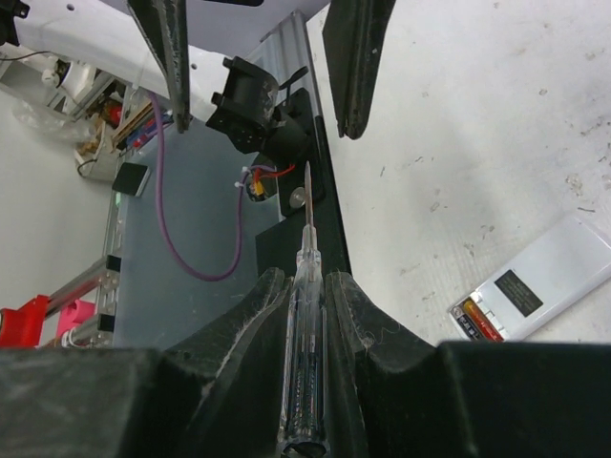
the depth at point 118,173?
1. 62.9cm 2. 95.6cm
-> 2
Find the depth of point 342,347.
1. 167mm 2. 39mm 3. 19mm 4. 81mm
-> 4
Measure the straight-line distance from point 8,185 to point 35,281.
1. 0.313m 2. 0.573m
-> 2
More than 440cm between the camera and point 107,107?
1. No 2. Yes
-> 1
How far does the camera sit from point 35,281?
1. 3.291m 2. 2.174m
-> 2
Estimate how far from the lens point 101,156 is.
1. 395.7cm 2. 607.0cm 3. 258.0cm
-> 3
